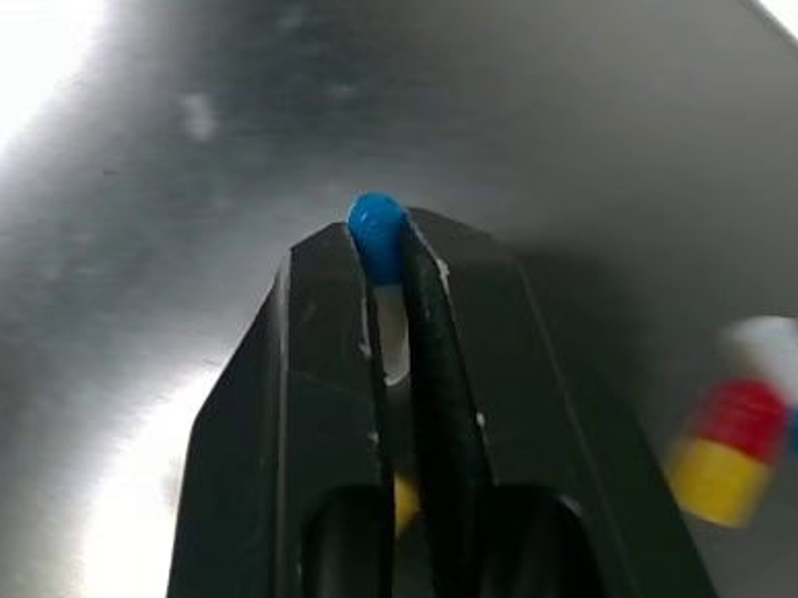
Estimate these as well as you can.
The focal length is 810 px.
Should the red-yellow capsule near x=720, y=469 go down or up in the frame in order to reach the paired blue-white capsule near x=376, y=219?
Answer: Up.
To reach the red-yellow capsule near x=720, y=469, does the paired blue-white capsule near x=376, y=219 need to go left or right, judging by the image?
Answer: Right.
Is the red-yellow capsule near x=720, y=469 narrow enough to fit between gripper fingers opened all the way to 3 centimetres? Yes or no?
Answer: Yes.
